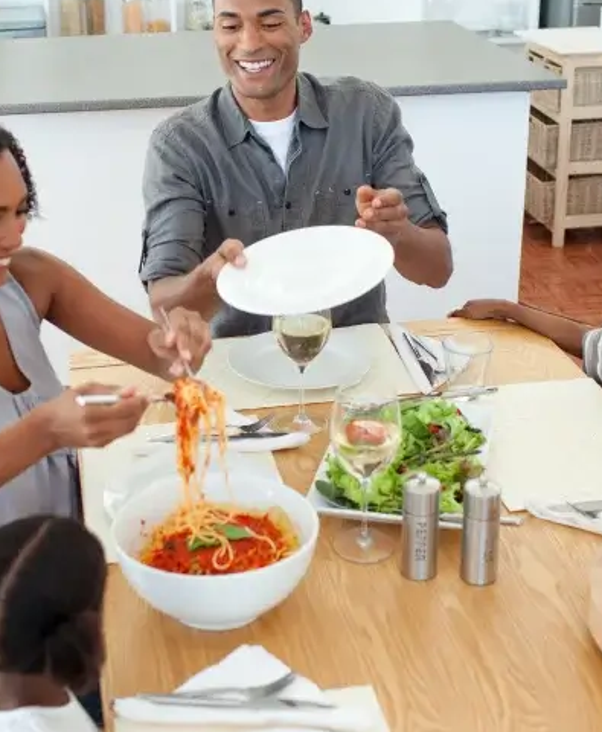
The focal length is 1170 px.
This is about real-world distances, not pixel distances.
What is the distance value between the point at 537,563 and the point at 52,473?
71 cm

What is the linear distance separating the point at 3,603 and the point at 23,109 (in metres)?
2.22

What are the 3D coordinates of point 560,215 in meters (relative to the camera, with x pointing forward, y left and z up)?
(4.94, -1.08, 0.63)

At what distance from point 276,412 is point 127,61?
2242 millimetres

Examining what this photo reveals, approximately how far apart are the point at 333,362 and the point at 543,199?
3.33 metres

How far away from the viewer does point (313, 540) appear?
128 cm

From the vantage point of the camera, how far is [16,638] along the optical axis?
3.53ft

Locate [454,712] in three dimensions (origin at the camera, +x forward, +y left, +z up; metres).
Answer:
(1.15, -0.15, -0.34)

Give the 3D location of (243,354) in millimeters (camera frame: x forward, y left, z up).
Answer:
(1958, 97, 19)

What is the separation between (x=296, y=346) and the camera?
1.74 metres

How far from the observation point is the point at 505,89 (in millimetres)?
3285

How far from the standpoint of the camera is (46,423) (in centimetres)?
135

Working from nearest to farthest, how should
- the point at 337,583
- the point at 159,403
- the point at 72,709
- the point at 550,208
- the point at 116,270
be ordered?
the point at 72,709 < the point at 337,583 < the point at 159,403 < the point at 116,270 < the point at 550,208

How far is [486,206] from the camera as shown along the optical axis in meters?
3.44

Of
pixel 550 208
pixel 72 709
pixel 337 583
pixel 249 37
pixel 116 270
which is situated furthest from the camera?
pixel 550 208

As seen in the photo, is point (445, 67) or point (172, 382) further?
point (445, 67)

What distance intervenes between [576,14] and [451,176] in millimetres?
2657

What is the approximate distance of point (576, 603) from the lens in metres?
1.32

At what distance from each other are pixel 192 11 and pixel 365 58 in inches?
93.3

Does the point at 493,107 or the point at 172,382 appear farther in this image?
the point at 493,107

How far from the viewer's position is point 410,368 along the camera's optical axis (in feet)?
6.19

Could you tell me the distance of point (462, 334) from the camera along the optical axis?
1950mm

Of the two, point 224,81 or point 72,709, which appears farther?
point 224,81
